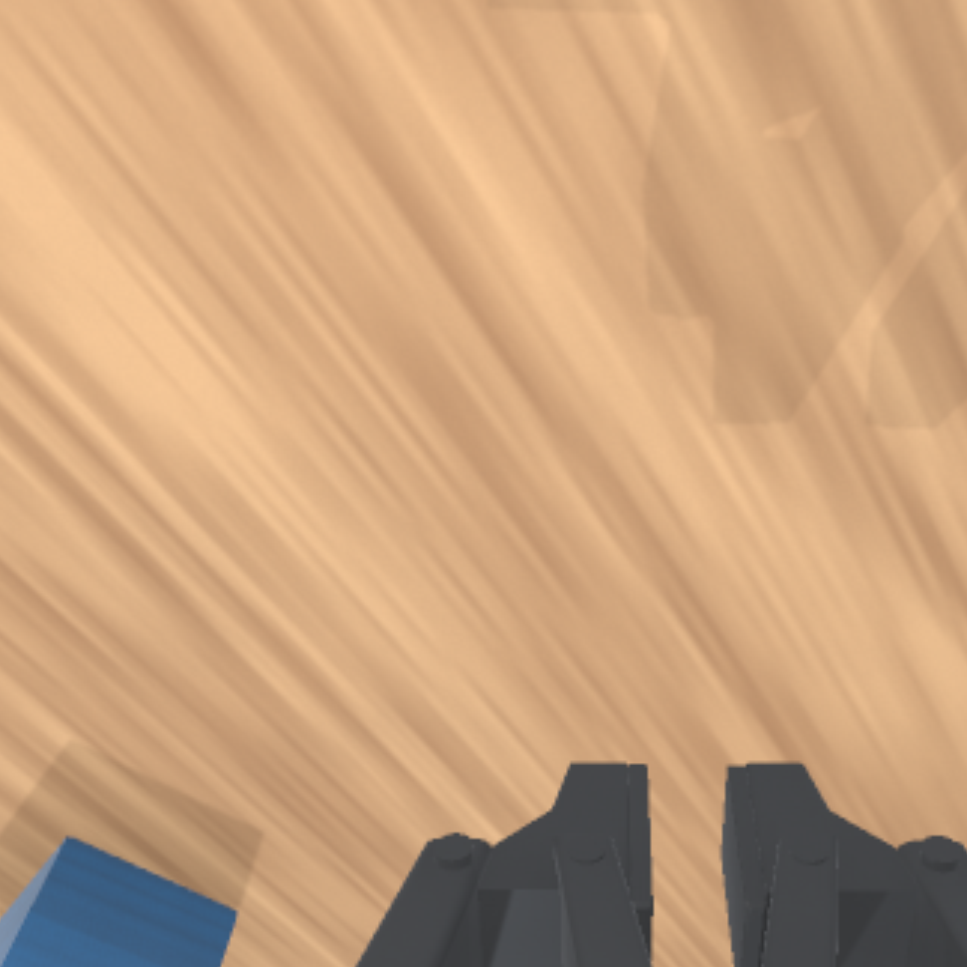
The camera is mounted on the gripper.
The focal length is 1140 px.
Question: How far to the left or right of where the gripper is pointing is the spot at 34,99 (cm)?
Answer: left by 8 cm

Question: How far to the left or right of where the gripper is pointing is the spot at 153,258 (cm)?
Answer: left by 7 cm

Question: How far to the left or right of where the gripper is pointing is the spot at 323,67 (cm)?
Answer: left by 4 cm

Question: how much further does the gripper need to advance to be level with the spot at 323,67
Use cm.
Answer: 4 cm

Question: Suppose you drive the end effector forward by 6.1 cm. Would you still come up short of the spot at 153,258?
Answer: no

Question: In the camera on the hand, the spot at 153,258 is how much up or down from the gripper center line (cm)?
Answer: up by 6 cm

